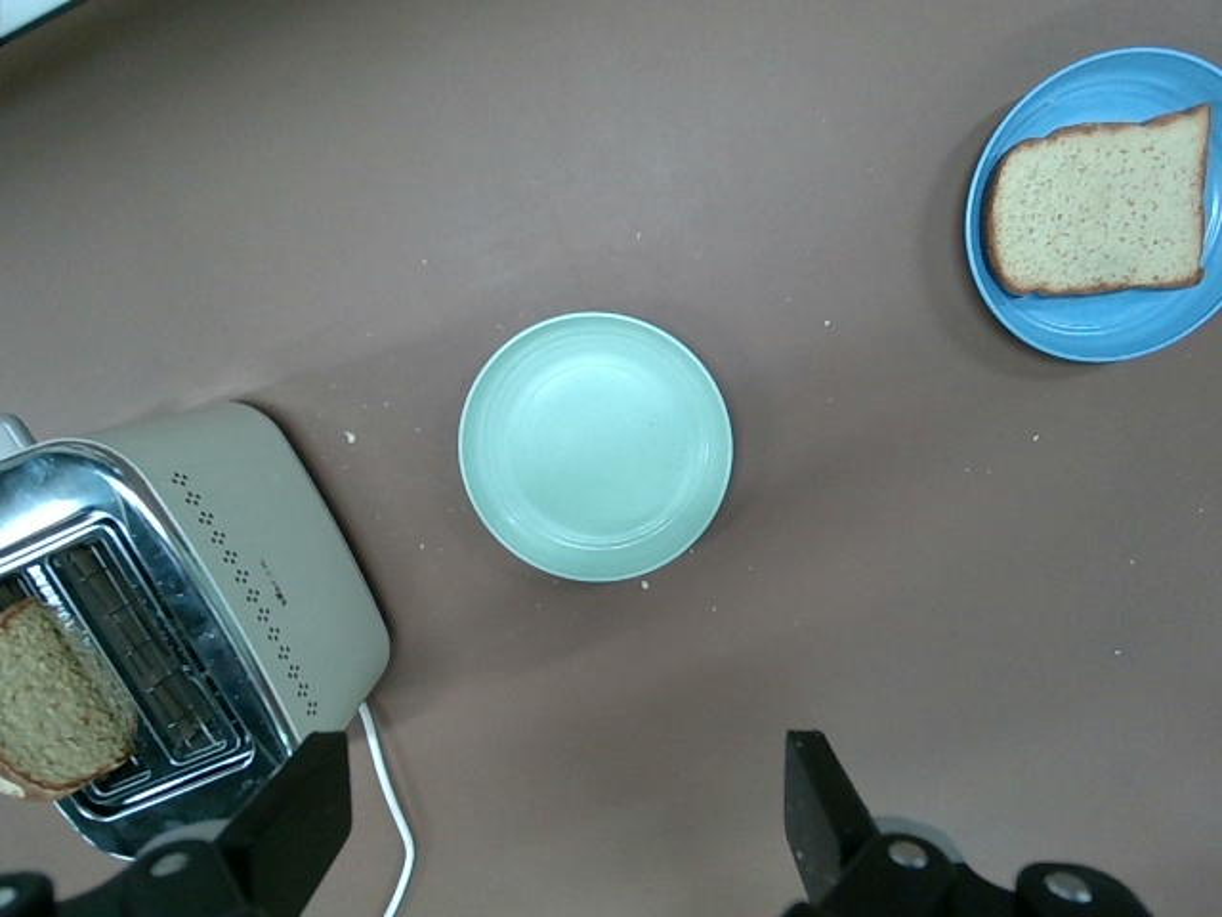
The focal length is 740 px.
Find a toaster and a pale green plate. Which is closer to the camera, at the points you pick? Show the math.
Toaster: pixel (228, 553), depth ≈ 43.4 cm
Pale green plate: pixel (596, 446), depth ≈ 55.4 cm
Compare the depths: 43.4 < 55.4
Answer: toaster
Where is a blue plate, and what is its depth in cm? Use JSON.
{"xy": [1144, 323], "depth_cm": 51.0}
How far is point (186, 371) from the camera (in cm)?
56.0
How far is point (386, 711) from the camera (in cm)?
61.7
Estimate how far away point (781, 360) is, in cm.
54.0
